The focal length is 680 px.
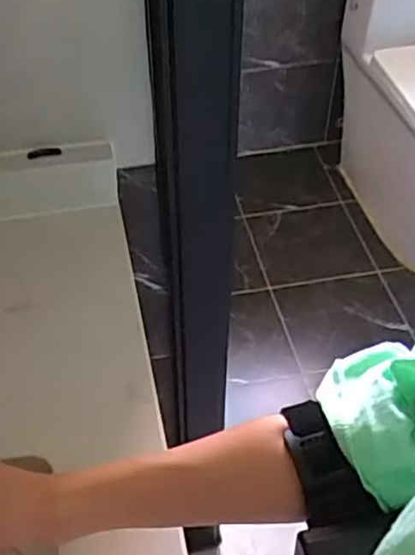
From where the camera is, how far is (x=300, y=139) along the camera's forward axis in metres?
2.415

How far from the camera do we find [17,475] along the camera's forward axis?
0.363m

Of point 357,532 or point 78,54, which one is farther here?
point 78,54

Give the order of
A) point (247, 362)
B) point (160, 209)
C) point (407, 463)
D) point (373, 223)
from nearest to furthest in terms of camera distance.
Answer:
point (407, 463), point (160, 209), point (247, 362), point (373, 223)

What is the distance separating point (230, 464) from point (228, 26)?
3.210 ft

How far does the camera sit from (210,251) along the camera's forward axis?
6.074ft

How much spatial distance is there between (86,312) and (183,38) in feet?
2.445

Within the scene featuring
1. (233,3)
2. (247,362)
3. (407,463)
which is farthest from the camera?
(247,362)

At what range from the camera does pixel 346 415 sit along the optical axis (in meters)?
0.348

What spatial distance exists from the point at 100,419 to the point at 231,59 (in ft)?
3.169

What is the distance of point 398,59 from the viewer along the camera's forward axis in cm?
187.0

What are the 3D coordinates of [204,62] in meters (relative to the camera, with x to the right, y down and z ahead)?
(-0.006, -0.384, 1.284)

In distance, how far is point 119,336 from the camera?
0.559 meters

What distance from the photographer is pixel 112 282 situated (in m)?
0.596

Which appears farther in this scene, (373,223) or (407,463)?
(373,223)

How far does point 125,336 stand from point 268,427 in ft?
0.716

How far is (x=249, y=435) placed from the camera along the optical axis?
36.6cm

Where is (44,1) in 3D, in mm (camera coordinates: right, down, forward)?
(-145, -241, 625)

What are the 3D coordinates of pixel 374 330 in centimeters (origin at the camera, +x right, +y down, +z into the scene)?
(43.1, 14.1, 177.6)

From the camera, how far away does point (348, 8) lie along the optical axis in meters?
2.133

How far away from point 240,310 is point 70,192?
1.173 m

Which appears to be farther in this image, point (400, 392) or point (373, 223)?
point (373, 223)

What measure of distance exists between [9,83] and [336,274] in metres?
1.409
